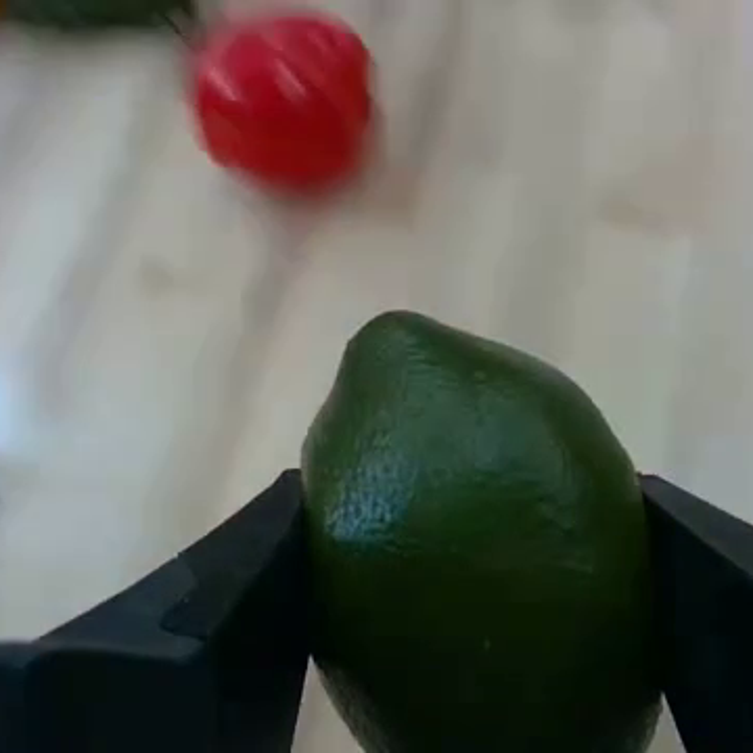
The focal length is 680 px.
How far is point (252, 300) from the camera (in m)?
0.327
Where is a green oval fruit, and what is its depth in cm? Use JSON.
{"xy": [480, 555], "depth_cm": 7.9}
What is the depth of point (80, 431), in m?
0.318
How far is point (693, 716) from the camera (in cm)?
8.2
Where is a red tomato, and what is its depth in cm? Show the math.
Location: (285, 63)
Edges: (193, 102), (371, 102)
Size in pixels = 371 - 193 = 178 px
Real size: about 8.0 cm
Depth = focal length * real size / size in pixels = 680 * 8.0 / 178 = 30.6 cm
